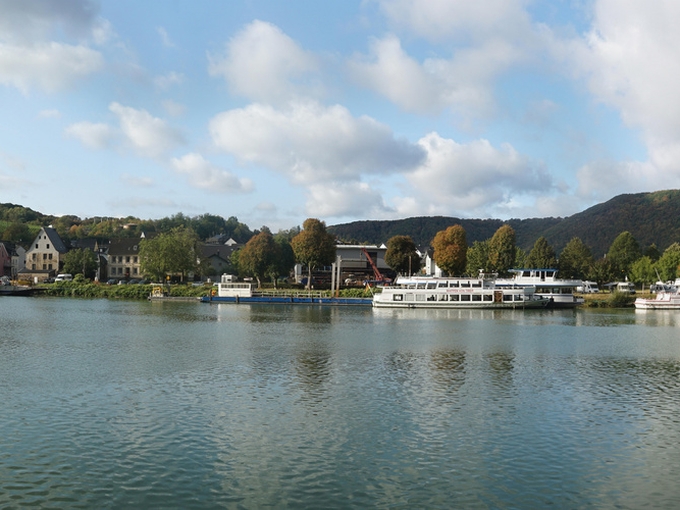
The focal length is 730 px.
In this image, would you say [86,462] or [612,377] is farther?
[612,377]

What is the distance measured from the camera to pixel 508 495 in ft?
54.2

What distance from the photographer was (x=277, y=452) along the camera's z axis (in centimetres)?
1981

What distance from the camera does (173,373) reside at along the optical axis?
32.6 meters

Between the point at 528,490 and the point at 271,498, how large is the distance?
5.98 meters

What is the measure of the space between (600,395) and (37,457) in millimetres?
20319

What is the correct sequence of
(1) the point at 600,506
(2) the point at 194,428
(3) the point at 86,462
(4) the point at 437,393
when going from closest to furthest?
1. (1) the point at 600,506
2. (3) the point at 86,462
3. (2) the point at 194,428
4. (4) the point at 437,393

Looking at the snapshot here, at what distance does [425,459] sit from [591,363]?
20.7 meters

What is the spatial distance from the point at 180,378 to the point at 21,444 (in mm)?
10962

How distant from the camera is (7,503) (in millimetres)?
15629

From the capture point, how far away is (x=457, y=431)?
2233 cm

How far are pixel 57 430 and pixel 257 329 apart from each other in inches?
1307

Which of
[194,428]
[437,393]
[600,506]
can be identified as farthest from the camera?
[437,393]

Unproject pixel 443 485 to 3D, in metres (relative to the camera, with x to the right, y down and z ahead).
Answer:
(2.49, 5.50, 17.24)

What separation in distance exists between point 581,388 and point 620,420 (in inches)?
236

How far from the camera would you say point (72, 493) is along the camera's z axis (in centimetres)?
1634

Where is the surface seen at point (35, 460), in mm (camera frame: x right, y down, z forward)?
(-7804, 5281, 18866)

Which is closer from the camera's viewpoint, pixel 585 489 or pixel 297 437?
pixel 585 489

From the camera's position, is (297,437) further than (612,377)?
No

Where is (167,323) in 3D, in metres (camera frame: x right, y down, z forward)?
(-13.99, 5.64, 59.54)

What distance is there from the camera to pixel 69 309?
7599 cm

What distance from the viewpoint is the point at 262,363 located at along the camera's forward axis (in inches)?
1438

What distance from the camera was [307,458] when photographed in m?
19.3
